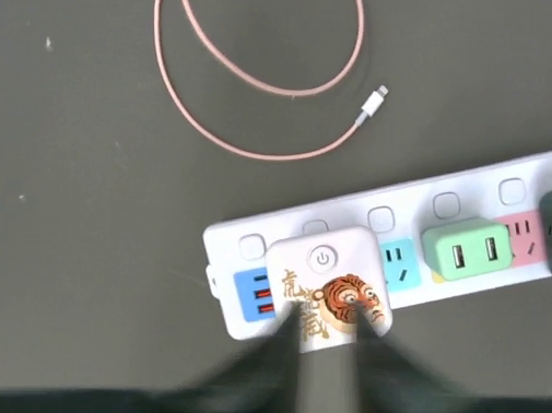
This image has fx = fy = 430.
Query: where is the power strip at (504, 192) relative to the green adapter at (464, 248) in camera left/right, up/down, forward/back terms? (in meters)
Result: right by 0.036; up by 0.035; forward by 0.038
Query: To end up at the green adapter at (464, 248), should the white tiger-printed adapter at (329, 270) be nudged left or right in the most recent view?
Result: right
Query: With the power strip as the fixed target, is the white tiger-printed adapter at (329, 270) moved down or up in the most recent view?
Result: up
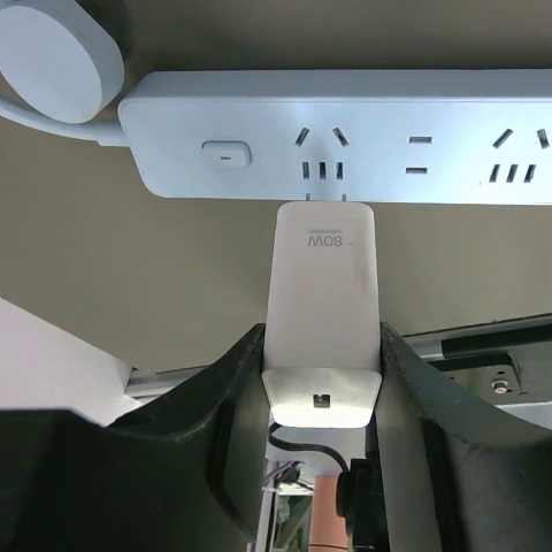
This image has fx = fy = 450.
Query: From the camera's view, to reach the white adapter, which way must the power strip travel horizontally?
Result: left
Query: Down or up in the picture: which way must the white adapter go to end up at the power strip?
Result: up
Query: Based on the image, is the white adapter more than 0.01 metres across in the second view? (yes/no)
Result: Yes.
